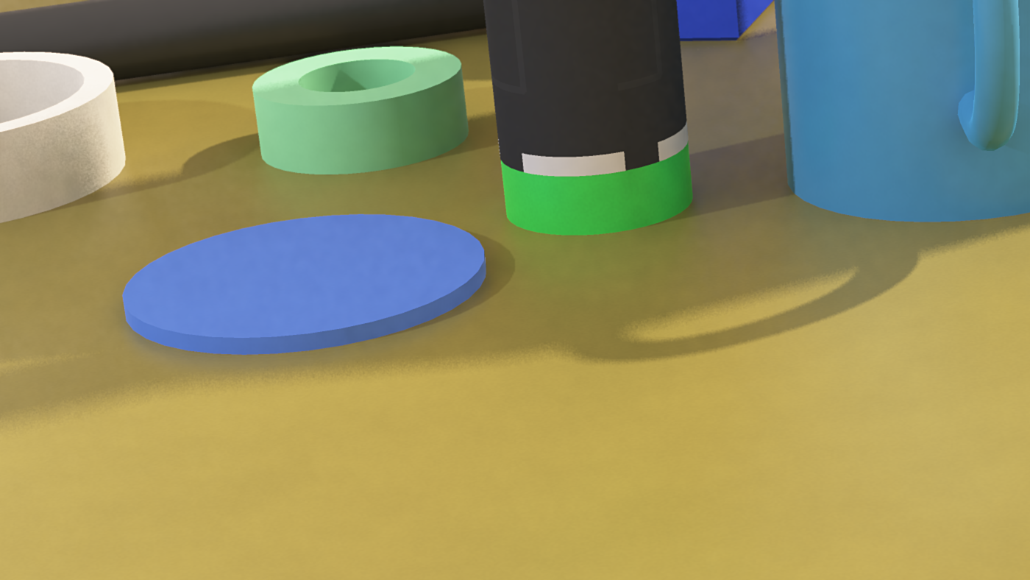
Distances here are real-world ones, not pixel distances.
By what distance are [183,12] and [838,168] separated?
0.258m

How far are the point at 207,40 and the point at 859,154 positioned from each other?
25.9 centimetres

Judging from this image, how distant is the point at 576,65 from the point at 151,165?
0.159m

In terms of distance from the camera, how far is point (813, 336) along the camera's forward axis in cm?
64.2

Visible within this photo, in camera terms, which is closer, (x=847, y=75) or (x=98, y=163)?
(x=847, y=75)

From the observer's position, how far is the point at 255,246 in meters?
0.726

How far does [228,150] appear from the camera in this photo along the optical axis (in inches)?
32.40

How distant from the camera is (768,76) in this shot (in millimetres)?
838

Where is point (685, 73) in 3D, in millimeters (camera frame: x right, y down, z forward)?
(48, -61, 850)

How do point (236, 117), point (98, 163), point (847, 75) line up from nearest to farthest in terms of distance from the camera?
point (847, 75) → point (98, 163) → point (236, 117)

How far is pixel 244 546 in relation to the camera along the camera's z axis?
0.566m

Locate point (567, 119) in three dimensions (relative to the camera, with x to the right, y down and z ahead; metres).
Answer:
(0.013, -0.041, 0.712)

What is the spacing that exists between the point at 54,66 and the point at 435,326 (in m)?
0.213

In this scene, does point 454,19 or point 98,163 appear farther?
point 454,19

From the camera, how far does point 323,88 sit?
824mm

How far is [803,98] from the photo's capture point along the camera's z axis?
71.9cm

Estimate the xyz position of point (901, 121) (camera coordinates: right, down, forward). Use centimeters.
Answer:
(9.0, -3.9, 69.9)

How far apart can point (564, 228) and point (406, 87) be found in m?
0.091

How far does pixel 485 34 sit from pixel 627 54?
0.210 m

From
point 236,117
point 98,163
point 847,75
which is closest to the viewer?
point 847,75

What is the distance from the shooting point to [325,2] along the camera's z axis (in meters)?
0.898

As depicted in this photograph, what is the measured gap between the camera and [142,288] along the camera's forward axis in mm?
705
